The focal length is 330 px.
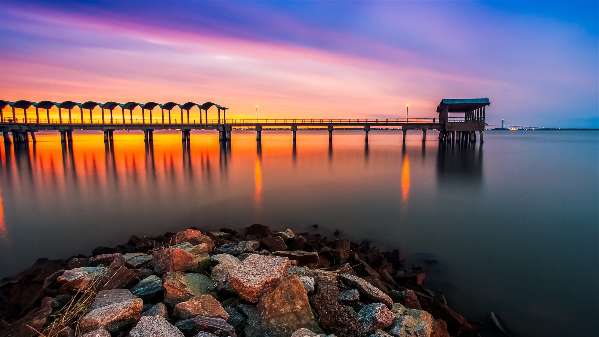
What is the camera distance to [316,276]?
17.3 feet

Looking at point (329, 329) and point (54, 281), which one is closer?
point (329, 329)

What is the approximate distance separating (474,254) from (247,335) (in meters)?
6.75

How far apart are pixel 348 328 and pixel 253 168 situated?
2367 centimetres

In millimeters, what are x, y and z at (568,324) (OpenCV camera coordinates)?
(4652, 2694, 5625)

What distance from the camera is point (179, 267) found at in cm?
550

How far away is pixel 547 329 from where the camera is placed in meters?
5.50

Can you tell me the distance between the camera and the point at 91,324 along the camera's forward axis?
390 centimetres

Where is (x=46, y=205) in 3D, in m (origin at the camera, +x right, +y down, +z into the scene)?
(-11.04, 1.63, 14.20)

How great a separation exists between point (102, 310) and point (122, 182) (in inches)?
717

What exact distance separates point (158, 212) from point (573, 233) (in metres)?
14.5

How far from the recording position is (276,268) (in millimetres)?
4750

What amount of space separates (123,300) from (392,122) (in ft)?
173

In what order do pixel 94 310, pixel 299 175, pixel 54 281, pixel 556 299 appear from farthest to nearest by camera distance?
1. pixel 299 175
2. pixel 556 299
3. pixel 54 281
4. pixel 94 310

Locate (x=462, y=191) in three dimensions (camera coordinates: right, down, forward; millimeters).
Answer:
(8477, 1178, 16953)

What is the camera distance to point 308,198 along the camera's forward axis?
1530 centimetres

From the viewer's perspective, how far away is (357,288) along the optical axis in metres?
5.14

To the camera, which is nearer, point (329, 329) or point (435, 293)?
point (329, 329)

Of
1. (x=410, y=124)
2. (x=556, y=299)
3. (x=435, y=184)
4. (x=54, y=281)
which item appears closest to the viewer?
(x=54, y=281)

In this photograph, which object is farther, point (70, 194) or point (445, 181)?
point (445, 181)

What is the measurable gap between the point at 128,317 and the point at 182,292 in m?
0.85

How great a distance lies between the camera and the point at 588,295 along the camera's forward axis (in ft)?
21.4

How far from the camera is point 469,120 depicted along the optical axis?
175 ft
